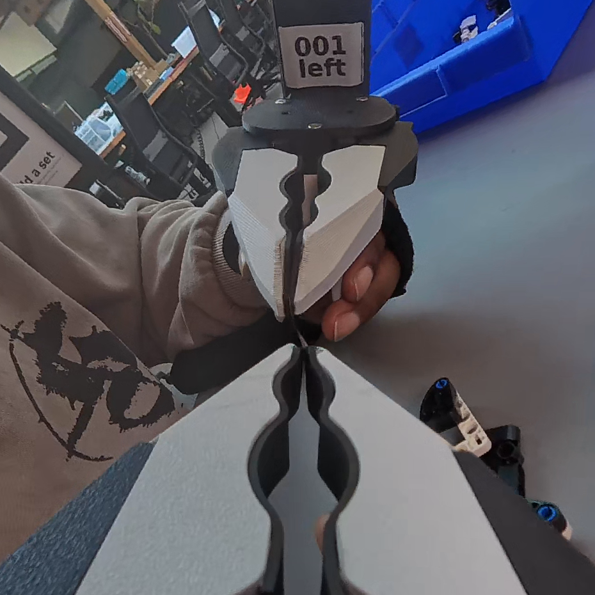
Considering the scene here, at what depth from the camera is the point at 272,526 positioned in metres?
0.074

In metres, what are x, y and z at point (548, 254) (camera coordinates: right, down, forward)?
(0.125, -0.018, 0.261)

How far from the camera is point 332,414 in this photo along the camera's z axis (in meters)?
0.101

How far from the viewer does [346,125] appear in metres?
0.246

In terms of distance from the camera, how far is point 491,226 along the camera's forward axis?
0.313 meters

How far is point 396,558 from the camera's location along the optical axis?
0.222 ft

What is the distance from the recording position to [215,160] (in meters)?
0.240

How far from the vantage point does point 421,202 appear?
0.395 m

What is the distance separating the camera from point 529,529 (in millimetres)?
72

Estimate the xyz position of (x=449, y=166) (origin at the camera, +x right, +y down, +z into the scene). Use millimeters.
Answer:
(114, -90, 405)

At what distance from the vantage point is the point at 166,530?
0.240 feet
